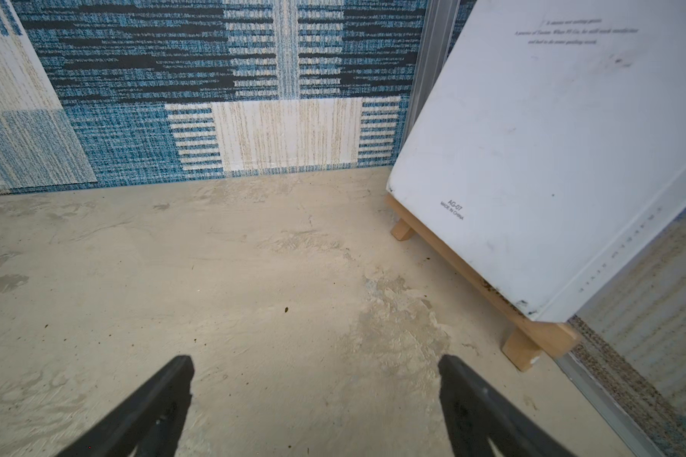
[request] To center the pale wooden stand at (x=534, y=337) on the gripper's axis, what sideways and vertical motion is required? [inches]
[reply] The gripper should go 5.9 in right and 2.2 in down.
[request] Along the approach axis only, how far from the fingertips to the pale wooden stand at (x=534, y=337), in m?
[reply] 0.065 m ahead.
